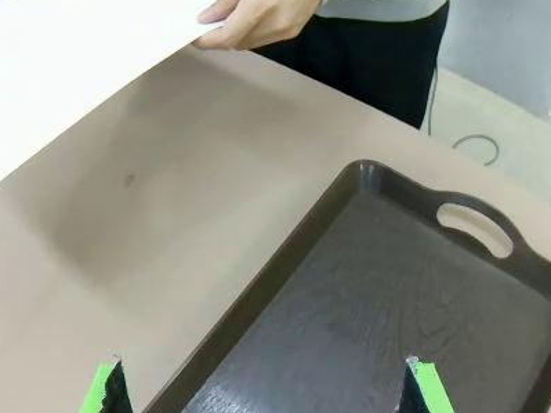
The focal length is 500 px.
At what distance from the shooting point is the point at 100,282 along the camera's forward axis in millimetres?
475

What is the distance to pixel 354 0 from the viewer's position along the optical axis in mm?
600

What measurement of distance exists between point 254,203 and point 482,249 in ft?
0.750

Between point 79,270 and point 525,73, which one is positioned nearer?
point 79,270

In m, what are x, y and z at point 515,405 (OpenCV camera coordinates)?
(0.205, 0.165, 0.370)

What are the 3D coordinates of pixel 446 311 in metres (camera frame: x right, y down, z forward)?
(0.154, 0.092, 0.427)

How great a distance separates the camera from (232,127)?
559mm

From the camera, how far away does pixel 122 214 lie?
0.512 metres

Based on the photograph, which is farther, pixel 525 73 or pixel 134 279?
pixel 525 73

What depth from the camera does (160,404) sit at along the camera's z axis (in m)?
0.400

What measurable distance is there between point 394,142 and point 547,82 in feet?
4.970

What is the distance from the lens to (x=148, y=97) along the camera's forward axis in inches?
23.24

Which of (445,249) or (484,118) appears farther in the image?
(484,118)

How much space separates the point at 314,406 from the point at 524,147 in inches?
56.78

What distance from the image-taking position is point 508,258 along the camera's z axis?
435 mm

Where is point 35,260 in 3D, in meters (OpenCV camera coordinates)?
(-0.255, 0.056, 0.493)

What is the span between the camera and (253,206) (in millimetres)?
507

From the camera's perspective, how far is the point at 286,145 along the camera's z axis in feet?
1.778

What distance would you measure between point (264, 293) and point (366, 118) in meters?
0.231

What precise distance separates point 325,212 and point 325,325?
10.9 cm

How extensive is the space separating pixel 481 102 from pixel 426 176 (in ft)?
4.429
